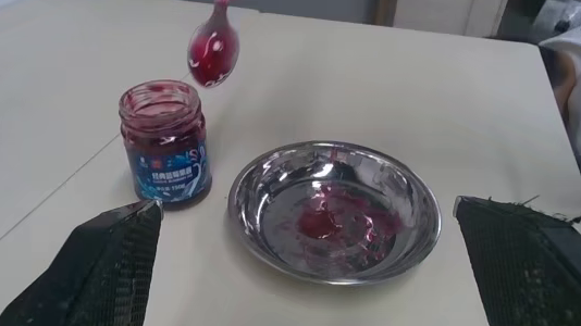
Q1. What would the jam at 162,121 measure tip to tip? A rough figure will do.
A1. Approximately 0.09 m.

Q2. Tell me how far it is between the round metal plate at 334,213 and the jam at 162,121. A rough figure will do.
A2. My estimate is 0.13 m.

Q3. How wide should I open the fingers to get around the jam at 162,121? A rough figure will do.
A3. Looks like 0.05 m.

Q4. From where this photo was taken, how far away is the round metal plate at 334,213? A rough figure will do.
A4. It's roughly 0.30 m from the lens.

